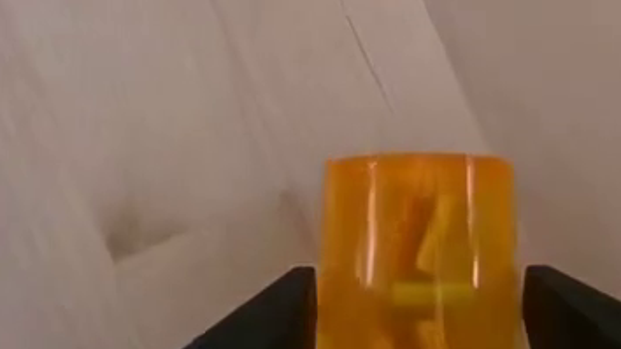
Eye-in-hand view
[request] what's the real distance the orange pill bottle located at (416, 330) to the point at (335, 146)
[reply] 63 mm.
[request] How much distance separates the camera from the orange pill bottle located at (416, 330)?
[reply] 95 mm.
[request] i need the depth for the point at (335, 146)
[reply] 147 mm.
